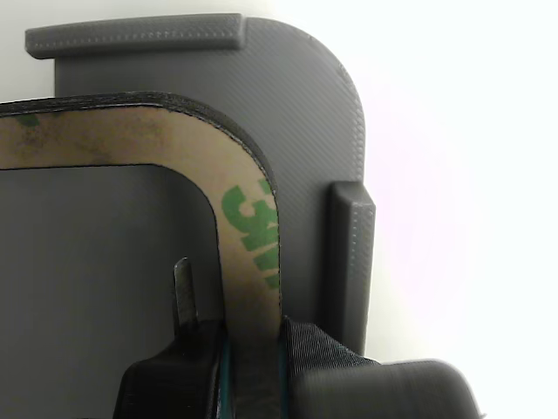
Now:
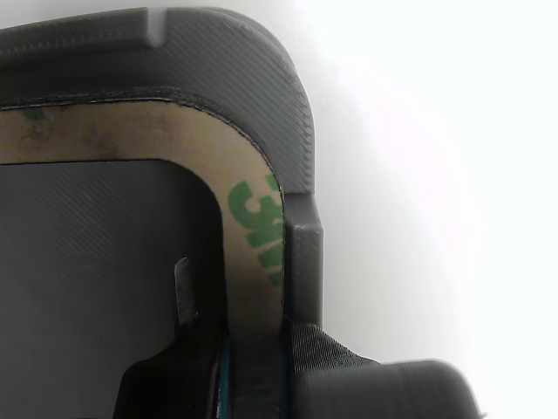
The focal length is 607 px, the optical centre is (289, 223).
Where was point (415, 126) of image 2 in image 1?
[442, 136]
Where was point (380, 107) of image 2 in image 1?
[412, 118]
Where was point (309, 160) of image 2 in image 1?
[360, 153]
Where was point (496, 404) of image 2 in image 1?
[504, 396]
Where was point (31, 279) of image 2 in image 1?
[99, 252]
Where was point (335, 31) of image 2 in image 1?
[376, 50]
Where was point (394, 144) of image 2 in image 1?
[423, 151]
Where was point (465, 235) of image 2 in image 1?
[481, 235]
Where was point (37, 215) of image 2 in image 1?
[111, 192]
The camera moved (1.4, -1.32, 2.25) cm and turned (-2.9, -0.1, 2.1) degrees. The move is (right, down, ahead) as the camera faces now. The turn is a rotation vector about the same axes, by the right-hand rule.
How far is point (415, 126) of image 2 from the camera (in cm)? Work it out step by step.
Same point in image 1: (442, 136)
Lens distortion: too large to triangulate
Depth by eye ≈ 18.0 cm
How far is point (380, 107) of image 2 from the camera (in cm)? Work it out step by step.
Same point in image 1: (412, 118)
Lens distortion: too large to triangulate
Depth by eye ≈ 17.8 cm
